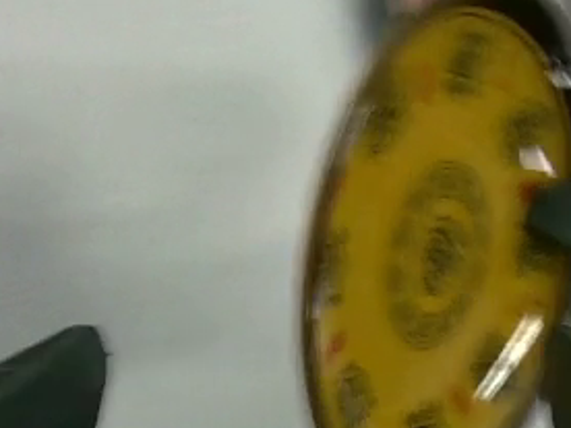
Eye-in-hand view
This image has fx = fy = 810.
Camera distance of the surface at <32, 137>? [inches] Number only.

15.2

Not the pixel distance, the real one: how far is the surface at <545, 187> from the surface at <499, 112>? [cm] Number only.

3.3

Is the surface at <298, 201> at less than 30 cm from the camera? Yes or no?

No

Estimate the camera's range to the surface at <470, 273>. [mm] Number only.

239

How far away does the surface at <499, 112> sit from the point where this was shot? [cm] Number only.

23.7

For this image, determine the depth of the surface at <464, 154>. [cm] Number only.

23.1

